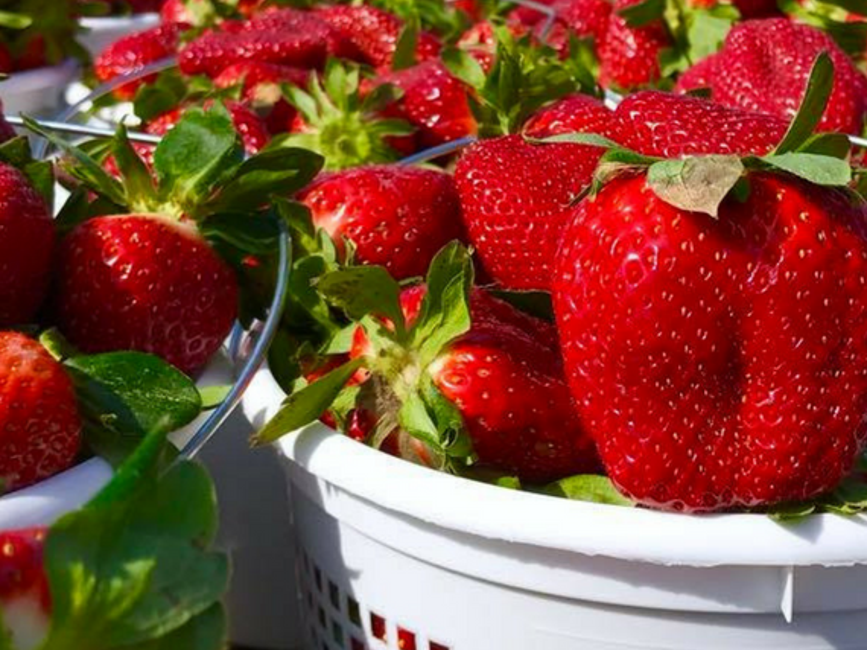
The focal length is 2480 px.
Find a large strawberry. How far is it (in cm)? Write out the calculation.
Location: (447, 378)
Edge pixels: (320, 289), (593, 448)
Size in the image = √((593 - 320)² + (448 - 289)²) = 316 px
True size ≈ 6.6 cm
Depth = focal length · true size / size in the image = 2480 · 6.6 / 316 = 51.8 cm
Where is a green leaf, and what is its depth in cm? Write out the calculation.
Location: (308, 404)
Edge pixels: (254, 445), (364, 358)
Size in the image = √((364 - 254)² + (445 - 358)²) = 140 px
True size ≈ 2.9 cm
Depth = focal length · true size / size in the image = 2480 · 2.9 / 140 = 51.4 cm
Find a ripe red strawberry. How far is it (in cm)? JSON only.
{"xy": [724, 340], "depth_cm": 47.3}
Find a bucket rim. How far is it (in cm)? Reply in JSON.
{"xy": [730, 530], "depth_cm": 47.8}
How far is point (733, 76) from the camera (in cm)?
69.7
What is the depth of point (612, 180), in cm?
48.1
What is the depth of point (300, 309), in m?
0.564
